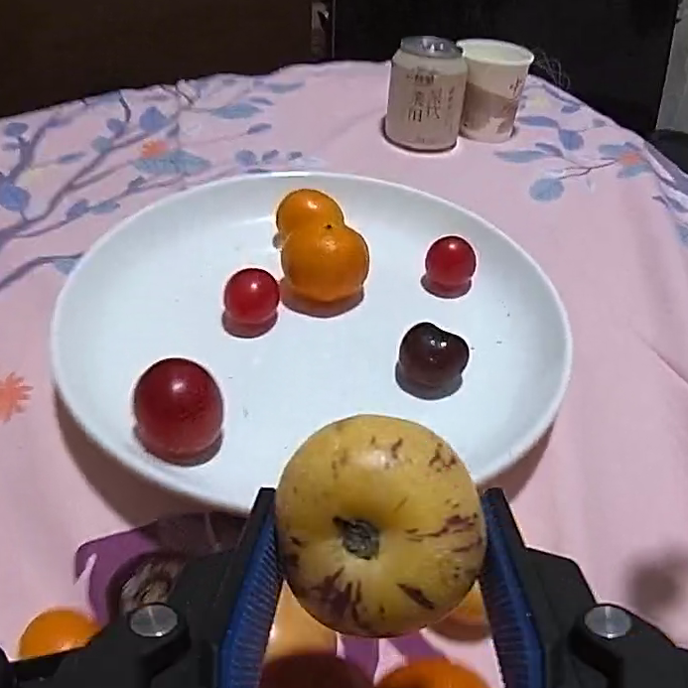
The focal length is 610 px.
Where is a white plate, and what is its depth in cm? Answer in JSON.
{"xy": [141, 300], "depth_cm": 31.3}
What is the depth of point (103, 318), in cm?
29.0
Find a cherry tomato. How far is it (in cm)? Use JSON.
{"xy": [251, 291], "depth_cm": 30.2}
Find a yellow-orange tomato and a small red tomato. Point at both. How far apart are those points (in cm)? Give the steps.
Yellow-orange tomato: at (329, 255), depth ~ 31.2 cm
Small red tomato: at (175, 394), depth ~ 23.1 cm
Offset in the image plane ~ 8.6 cm
Depth offset = 31.2 - 23.1 = 8.1 cm
Straight-line distance = sqrt(offset in the image plane**2 + depth offset**2) = sqrt(8.6**2 + 8.1**2) = 11.8 cm
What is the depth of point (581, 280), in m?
0.382
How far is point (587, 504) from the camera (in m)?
0.256
